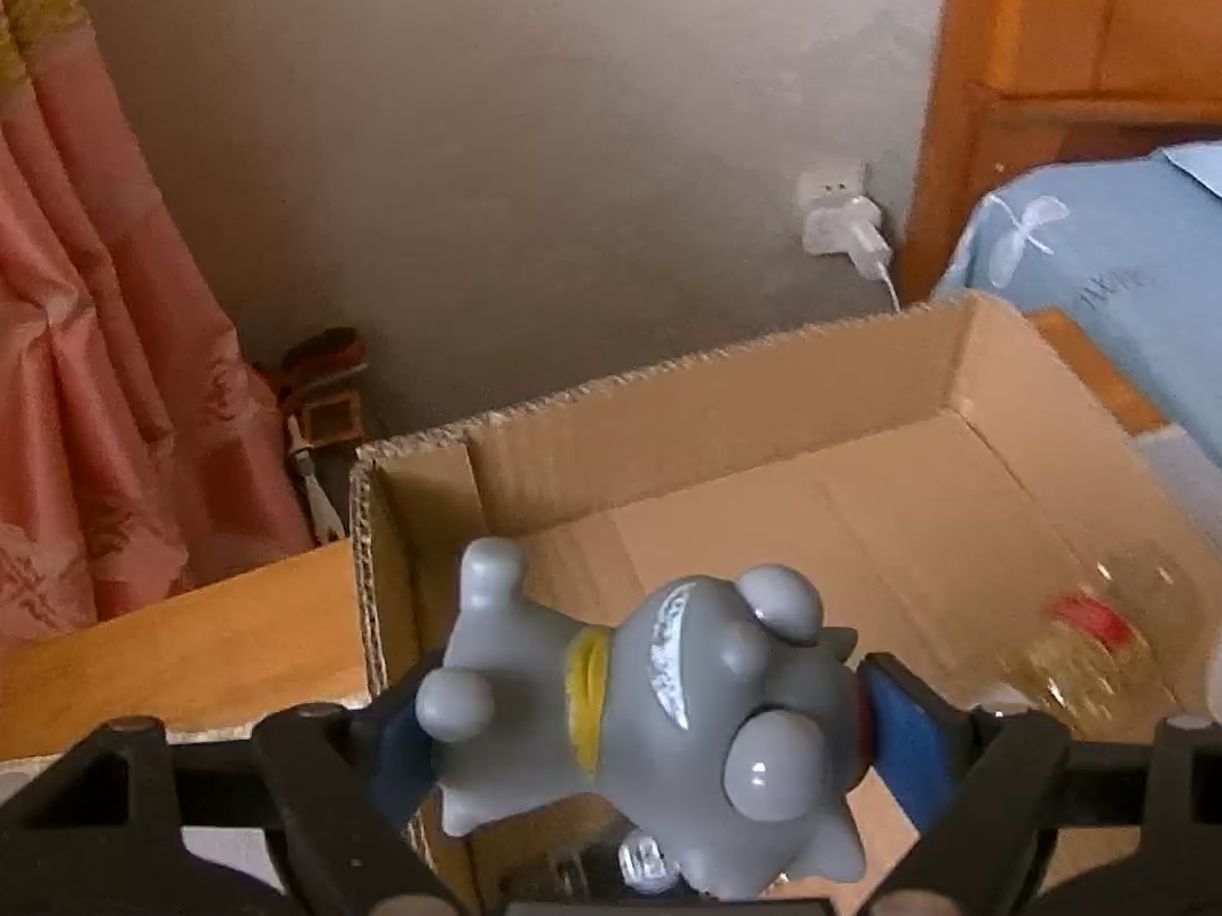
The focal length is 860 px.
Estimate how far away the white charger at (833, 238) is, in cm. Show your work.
Actual size ≈ 9.3 cm
Endpoints: (801, 246), (882, 228)
Size in the image = √((882 - 801)² + (246 - 228)²) = 83 px
Depth = focal length · actual size / size in the image = 860 · 9.3 / 83 = 96.4 cm
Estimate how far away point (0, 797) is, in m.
0.246
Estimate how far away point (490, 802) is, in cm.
12.0
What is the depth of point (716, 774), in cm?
11.3
